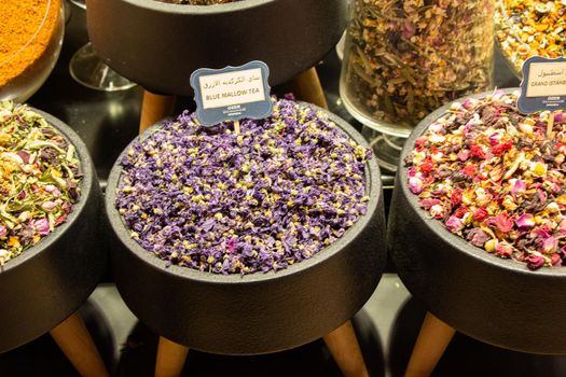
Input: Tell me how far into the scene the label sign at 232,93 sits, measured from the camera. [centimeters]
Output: 154.1
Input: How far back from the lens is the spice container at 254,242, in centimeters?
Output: 143.4
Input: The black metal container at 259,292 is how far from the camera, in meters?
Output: 1.409
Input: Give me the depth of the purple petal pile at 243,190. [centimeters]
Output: 147.7
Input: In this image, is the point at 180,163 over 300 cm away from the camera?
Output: No
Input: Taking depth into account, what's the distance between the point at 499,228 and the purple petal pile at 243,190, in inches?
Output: 12.9
